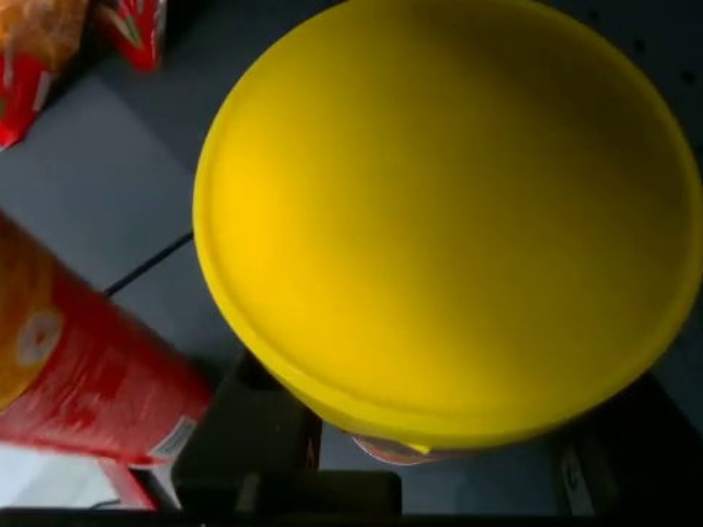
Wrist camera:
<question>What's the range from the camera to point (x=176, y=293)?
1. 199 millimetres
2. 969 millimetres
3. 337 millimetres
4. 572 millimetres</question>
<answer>3</answer>
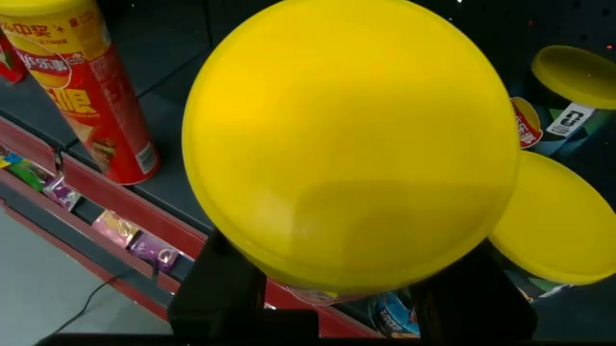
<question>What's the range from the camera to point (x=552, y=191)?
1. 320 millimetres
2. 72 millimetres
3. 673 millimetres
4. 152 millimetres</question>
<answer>4</answer>
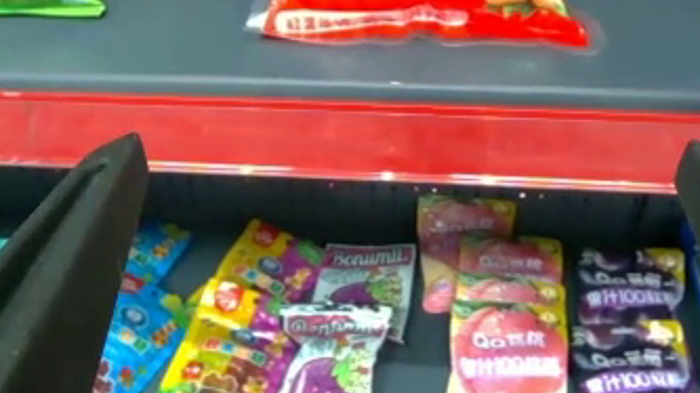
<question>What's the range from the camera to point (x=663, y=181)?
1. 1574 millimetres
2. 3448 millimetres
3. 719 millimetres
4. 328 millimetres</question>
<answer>4</answer>
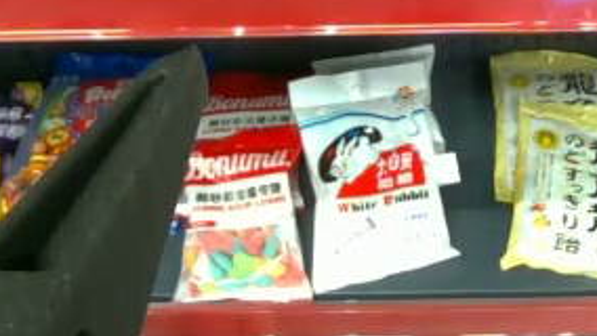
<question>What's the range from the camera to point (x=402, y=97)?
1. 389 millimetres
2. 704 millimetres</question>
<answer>2</answer>
